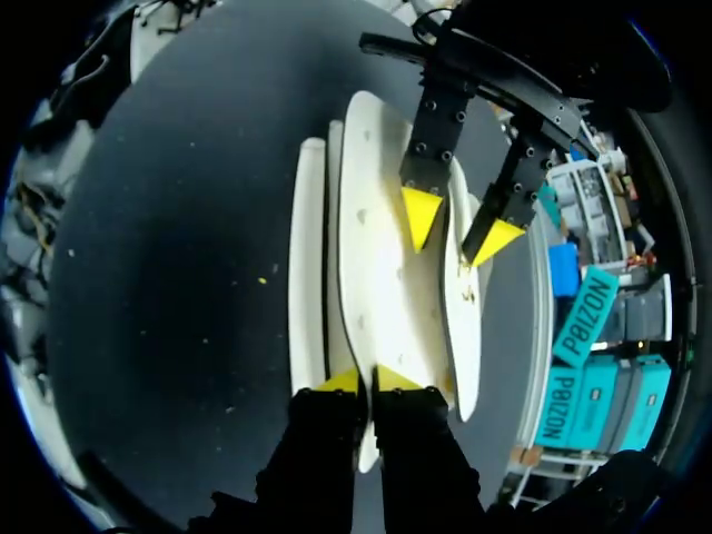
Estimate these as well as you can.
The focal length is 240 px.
Which sits in front relative to the camera, pixel (234, 249) or pixel (456, 427)? pixel (234, 249)
Which sits in front relative to the camera, pixel (521, 358) or pixel (368, 185)? pixel (368, 185)
Which sits in front relative to the camera, pixel (263, 314) or pixel (450, 85)? pixel (450, 85)
The bag near (373, 256) — depth? about 11.7 centimeters
